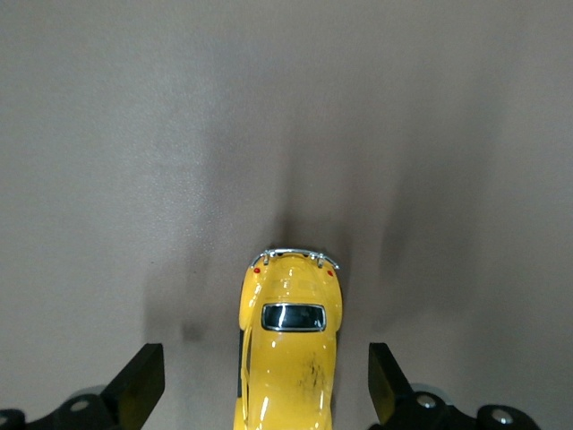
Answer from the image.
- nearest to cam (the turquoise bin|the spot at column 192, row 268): can't see any turquoise bin
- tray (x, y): not found
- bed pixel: bed not found
